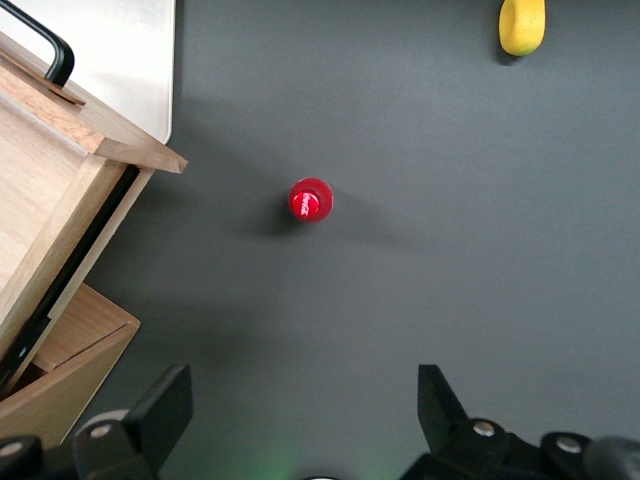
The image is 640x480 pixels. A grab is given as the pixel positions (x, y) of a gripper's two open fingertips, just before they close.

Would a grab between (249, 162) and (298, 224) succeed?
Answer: No

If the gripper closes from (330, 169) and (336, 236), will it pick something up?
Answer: No

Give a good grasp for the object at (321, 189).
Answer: [[289, 182], [329, 226]]

